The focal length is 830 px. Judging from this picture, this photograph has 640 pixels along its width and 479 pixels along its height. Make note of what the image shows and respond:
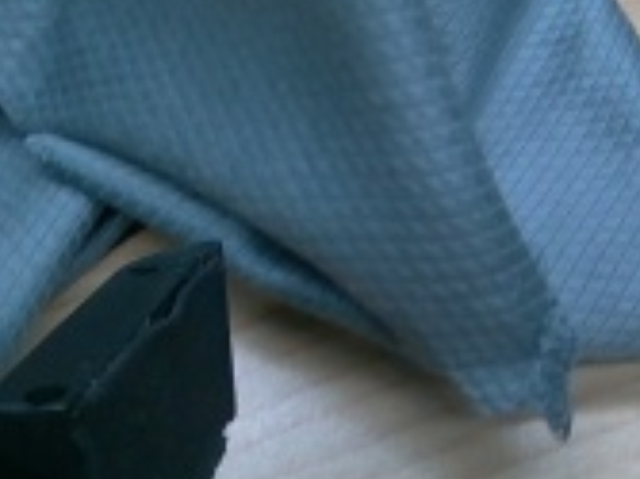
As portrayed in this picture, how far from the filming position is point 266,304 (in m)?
0.155

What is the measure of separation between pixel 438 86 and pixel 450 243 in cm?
2.3

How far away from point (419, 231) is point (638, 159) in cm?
5.1

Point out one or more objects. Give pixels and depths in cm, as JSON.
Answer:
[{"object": "cloth", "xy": [396, 78], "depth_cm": 11.9}]

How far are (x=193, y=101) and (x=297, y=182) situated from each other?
2.3 cm

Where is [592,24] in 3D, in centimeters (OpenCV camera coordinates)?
(5.2, -4.1, 15.3)

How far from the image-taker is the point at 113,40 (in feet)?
0.480

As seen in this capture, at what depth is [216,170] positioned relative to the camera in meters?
0.135

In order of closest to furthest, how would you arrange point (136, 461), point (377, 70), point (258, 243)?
point (136, 461), point (377, 70), point (258, 243)

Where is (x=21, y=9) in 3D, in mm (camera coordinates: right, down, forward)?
(-51, -40, 154)

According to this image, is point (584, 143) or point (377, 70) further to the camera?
point (584, 143)

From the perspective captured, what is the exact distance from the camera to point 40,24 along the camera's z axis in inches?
6.05

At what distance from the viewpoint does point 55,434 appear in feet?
0.222

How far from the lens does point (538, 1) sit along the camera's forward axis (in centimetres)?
15.2

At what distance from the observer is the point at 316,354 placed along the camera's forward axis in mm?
149

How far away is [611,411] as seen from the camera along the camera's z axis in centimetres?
14.3

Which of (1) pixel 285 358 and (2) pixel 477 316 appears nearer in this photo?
(2) pixel 477 316

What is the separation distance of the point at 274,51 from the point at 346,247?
0.105ft
